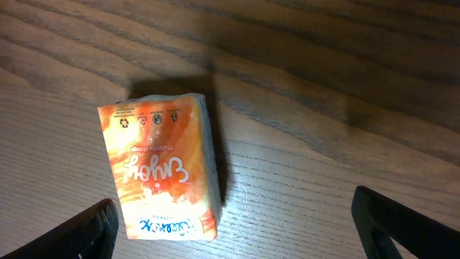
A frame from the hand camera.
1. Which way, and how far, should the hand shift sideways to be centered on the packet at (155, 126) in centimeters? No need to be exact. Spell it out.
Left: three centimetres
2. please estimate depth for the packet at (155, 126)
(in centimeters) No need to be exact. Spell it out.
Eleven centimetres
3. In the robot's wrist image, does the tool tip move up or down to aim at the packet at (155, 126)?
Up
